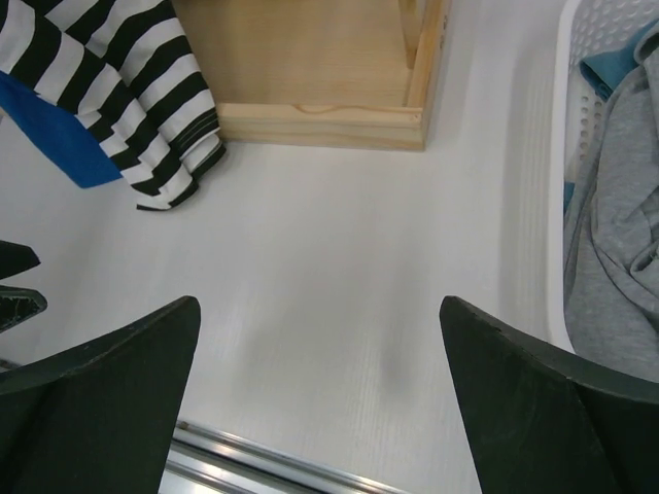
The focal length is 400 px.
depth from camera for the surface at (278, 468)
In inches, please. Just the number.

13.9

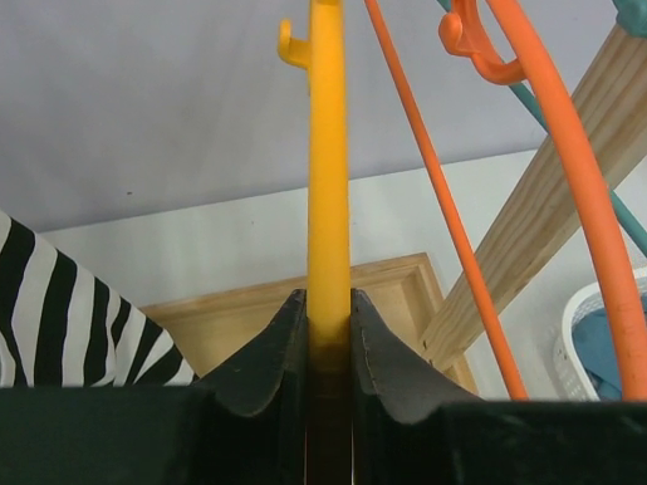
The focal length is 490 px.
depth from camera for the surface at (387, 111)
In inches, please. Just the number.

25.1

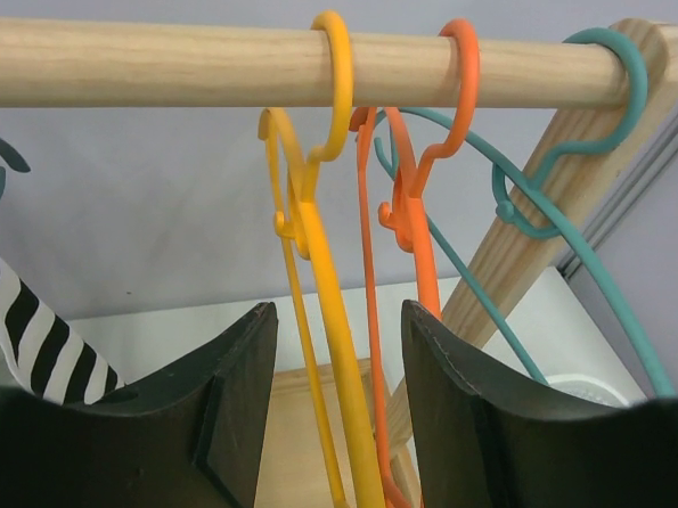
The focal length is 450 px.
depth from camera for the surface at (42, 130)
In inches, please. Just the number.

18.4

